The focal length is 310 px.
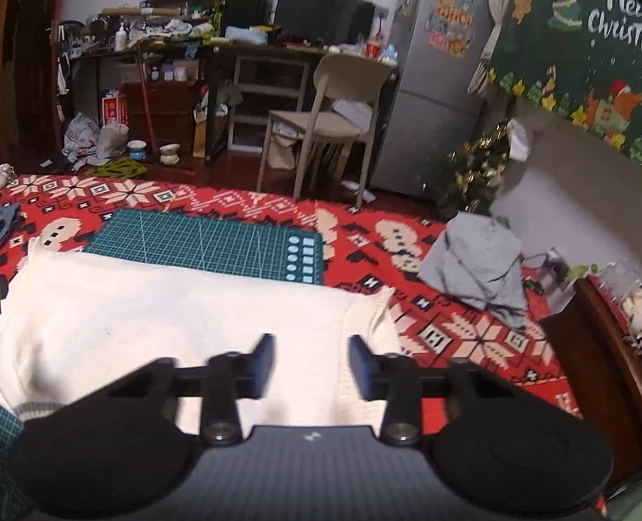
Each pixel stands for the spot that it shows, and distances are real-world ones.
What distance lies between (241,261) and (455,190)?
4.699ft

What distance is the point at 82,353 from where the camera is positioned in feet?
0.657

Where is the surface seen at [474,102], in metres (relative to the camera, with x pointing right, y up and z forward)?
(0.874, 0.895, 1.429)

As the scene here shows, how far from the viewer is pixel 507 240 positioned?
1.307 ft

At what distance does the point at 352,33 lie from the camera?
1620 millimetres

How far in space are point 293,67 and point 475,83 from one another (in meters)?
1.087

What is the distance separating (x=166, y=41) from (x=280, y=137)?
960 millimetres

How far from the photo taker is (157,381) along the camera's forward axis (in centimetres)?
6.9

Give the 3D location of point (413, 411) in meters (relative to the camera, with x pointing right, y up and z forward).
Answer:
(0.021, -0.034, 0.062)

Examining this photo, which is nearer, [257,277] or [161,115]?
[257,277]

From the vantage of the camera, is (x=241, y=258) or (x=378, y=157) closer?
(x=241, y=258)

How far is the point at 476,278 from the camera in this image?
14.60 inches

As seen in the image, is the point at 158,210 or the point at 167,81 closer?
the point at 158,210

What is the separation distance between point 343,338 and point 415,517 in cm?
24.8

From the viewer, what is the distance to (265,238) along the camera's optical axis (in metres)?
0.398

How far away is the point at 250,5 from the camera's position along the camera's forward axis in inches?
47.86

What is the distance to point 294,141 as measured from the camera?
1751mm

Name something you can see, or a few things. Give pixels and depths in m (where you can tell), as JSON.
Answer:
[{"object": "fridge", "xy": [435, 89], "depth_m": 1.405}, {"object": "small decorated tree", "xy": [476, 167], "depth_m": 1.399}, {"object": "dark wooden cabinet", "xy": [598, 368]}, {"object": "crumpled grey garment", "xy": [476, 263], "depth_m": 0.383}]
